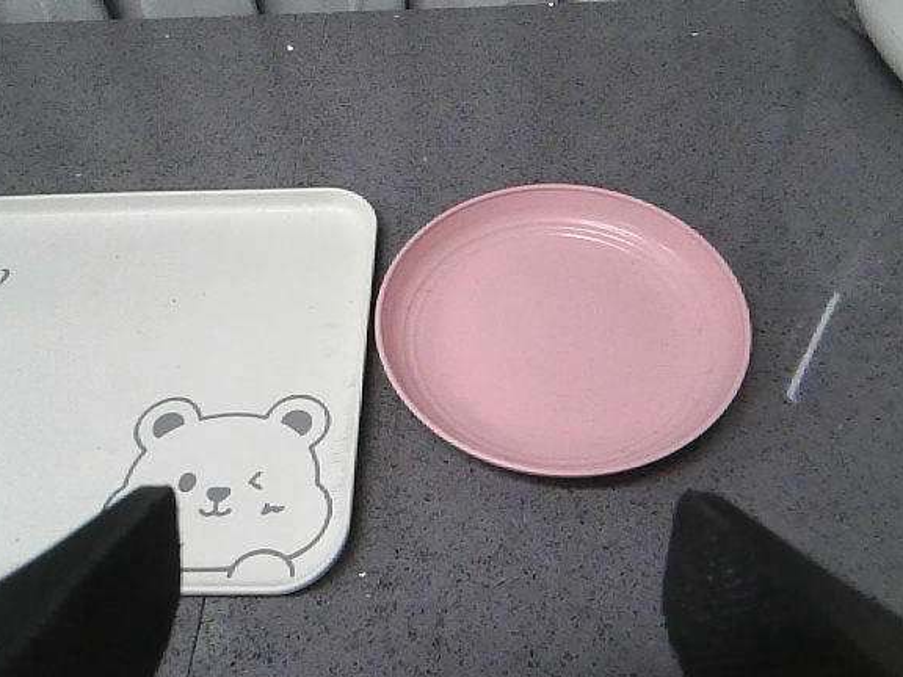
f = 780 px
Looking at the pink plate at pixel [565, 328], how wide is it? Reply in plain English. I'd put it at 0.196 m.
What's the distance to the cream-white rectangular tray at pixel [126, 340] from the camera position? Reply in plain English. Depth: 0.459 m.
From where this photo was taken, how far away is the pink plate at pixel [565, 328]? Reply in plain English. Maybe 0.444 m.
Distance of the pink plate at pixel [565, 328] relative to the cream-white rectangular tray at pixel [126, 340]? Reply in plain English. About 0.256 m, straight-line.
